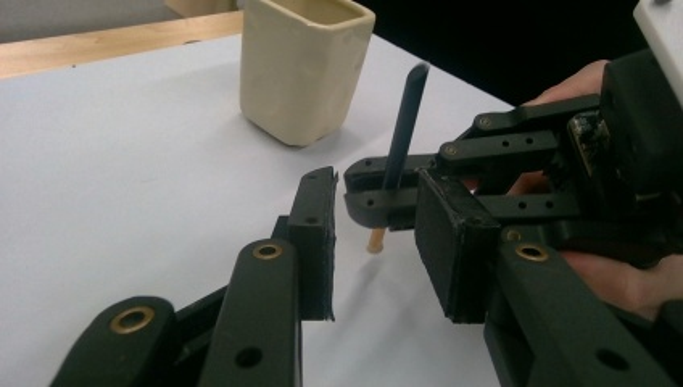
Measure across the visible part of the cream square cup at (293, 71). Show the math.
True size ≈ 9.5 cm
Opposite edges: (240, 68), (357, 75)
Apparent size = √((357 - 240)² + (75 - 68)²) = 117 px
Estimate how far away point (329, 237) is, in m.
0.084
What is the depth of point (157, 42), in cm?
41.0
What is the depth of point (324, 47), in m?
0.240
